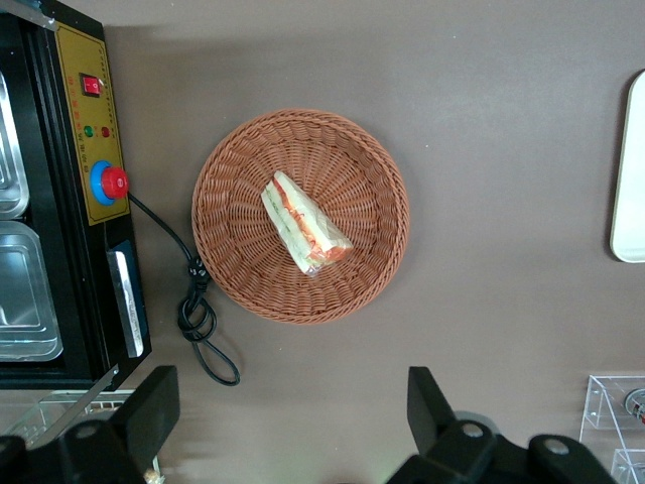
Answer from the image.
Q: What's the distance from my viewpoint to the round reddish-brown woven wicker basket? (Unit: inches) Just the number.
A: 21.5
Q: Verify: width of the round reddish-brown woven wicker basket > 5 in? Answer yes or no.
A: yes
